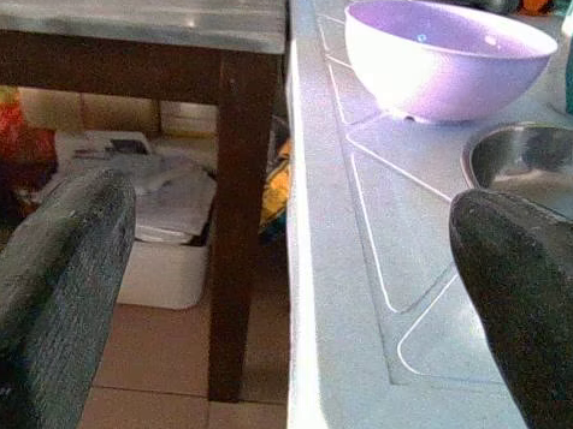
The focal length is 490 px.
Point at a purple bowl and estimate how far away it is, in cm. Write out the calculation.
Position in the image: (448, 54)
Endpoints: (346, 45), (533, 81)
Apparent size = √((533 − 346)² + (81 − 45)²) = 190 px
Actual size ≈ 12.1 cm
Depth = focal length × actual size / apparent size = 490 × 12.1 / 190 = 31.2 cm
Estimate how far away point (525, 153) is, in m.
0.281
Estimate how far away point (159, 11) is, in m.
0.518
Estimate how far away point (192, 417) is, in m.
0.862
